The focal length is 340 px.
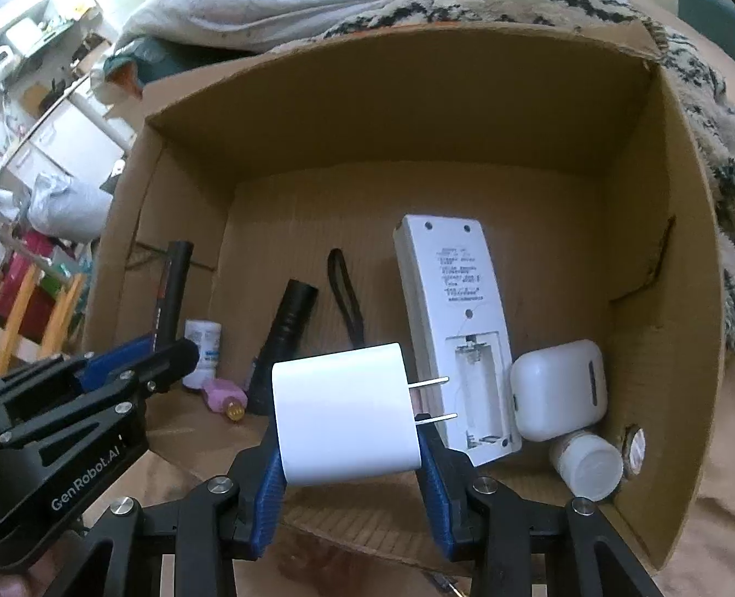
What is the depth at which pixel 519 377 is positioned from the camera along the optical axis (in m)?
0.135

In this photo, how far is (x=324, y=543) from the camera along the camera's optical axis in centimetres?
14.9

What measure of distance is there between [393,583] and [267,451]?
122mm

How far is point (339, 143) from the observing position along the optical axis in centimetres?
19.6

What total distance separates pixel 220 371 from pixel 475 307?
177mm

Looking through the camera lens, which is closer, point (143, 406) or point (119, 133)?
point (143, 406)

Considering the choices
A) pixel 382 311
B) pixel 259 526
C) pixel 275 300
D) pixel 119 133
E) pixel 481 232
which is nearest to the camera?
pixel 259 526

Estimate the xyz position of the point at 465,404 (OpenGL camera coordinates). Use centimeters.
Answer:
(4.4, -4.6, -13.9)

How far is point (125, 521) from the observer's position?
0.161ft

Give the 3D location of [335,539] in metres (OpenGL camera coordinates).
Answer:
(-0.009, -0.070, -0.080)

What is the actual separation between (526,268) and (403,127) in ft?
0.335

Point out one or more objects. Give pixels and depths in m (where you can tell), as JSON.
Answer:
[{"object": "remote control", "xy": [452, 324], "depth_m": 0.146}, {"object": "small white bottle", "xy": [585, 463], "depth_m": 0.104}, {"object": "white charger plug", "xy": [342, 415], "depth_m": 0.091}, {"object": "patterned blanket", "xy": [728, 176]}, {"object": "white earbud case", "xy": [559, 389], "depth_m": 0.127}]

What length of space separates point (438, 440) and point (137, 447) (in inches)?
4.16

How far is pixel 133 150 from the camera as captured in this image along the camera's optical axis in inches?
6.31

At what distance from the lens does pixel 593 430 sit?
130 mm

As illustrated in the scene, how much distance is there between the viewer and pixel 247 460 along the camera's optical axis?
0.270ft

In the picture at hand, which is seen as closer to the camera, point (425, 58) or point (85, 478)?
point (85, 478)

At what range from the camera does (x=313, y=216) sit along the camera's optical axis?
221 mm
